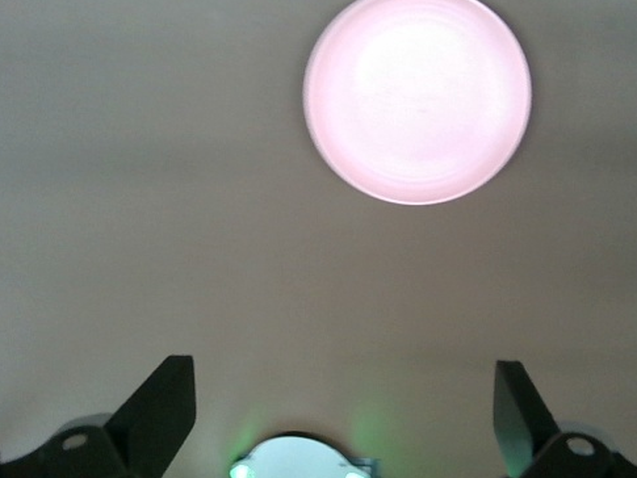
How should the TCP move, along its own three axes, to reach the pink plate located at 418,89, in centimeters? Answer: Right by 4.7 cm, up by 13.4 cm, forward by 31.6 cm.
